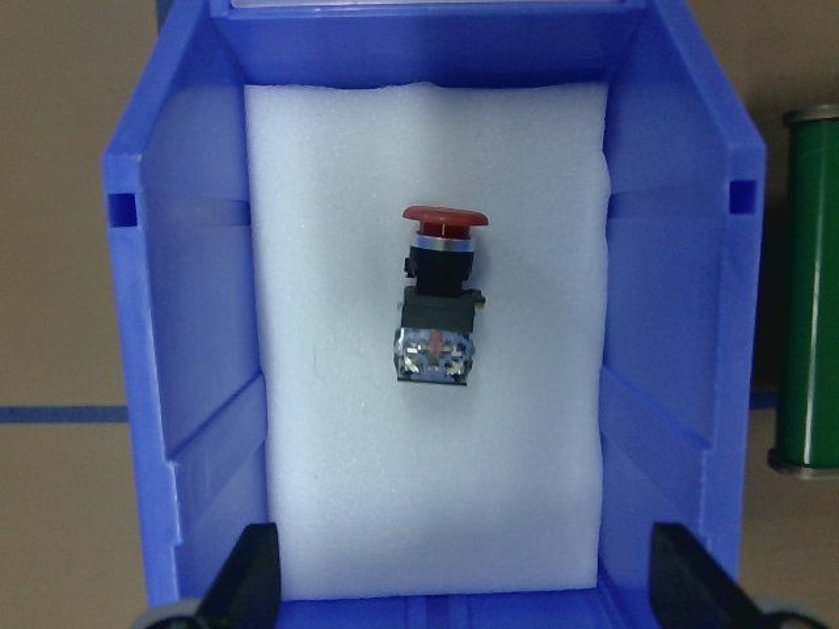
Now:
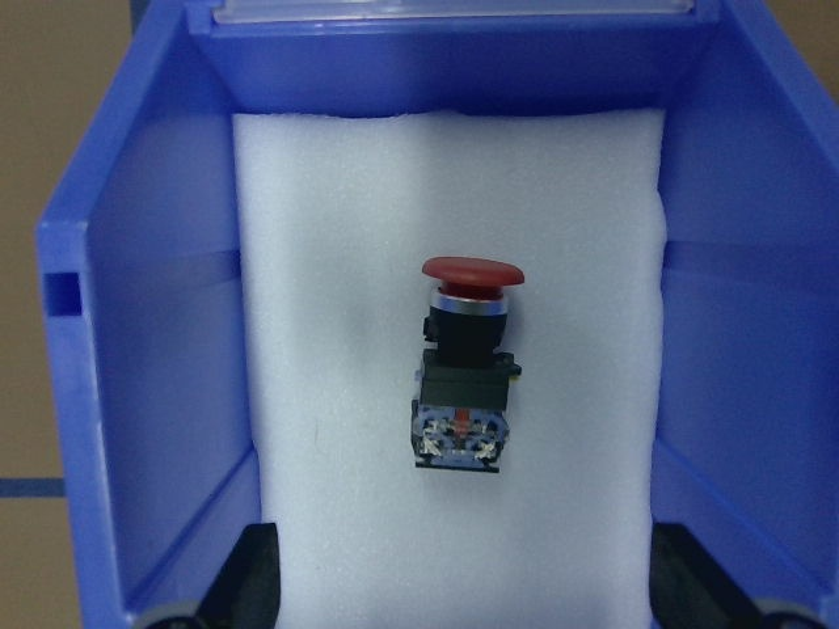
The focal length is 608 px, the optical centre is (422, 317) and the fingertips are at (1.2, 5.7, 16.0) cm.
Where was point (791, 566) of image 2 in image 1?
[685, 436]
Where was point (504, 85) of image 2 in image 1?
[472, 62]
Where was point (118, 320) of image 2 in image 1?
[163, 240]
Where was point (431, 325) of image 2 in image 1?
[411, 262]
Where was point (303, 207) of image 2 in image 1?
[303, 165]
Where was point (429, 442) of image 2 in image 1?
[408, 360]
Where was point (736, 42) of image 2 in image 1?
[654, 26]
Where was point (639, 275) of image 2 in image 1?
[587, 224]
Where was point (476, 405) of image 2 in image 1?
[447, 328]
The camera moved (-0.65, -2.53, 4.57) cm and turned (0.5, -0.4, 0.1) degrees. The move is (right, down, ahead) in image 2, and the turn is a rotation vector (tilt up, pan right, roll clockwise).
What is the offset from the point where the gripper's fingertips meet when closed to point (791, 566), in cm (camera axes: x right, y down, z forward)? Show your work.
In image 1: (685, 436)
Lens distortion: small
Corrected for the turn = (685, 436) rotated by (-0.5, 0.4, -0.1) degrees = (691, 441)
Parallax in y = 441 − 566 = -125 px
Pixels from centre = 441 − 317 = 124 px
Depth = (focal length × move down − pixels from centre × move ahead) / parallax = (608 × (-2.53) − 124 × 4.57) / (-125) = (-1538.24 − 566.68) / (-125) = -2104.92 / (-125) = 16.8 cm
Right of the camera = (x − centre x) × depth / focal length = (791 − 422) × 16.8 / 608 = 10.2 cm
Down from the camera = (y − centre y) × depth / focal length = (566 − 317) × 16.8 / 608 = 6.9 cm
Offset = (right, down, depth) − fingertips = (10.2, 6.9, 16.8) − (1.2, 5.7, 16.0) = (9.0, 1.2, 0.8) cm
Between the fingers? no
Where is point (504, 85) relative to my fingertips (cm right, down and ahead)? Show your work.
In image 1: (472, 62)
Lens distortion: small
Corrected for the turn = (472, 62) rotated by (-0.5, 0.4, -0.1) degrees = (476, 68)
Parallax in x = 476 − 504 = -28 px
Pixels from centre = 476 − 422 = 54 px
Depth = (focal length × move right − pixels from centre × move ahead) / parallax = (608 × (-0.65) − 54 × 4.57) / (-28) = (-395.2 − 246.78) / (-28) = -641.98 / (-28) = 22.9 cm
Right of the camera = (x − centre x) × depth / focal length = (504 − 422) × 22.9 / 608 = 3.1 cm
Down from the camera = (y − centre y) × depth / focal length = (85 − 317) × 22.9 / 608 = -8.7 cm
Offset = (right, down, depth) − fingertips = (3.1, -8.7, 22.9) − (1.2, 5.7, 16.0) = (1.9, -14.4, 6.9) cm
Between the fingers? no
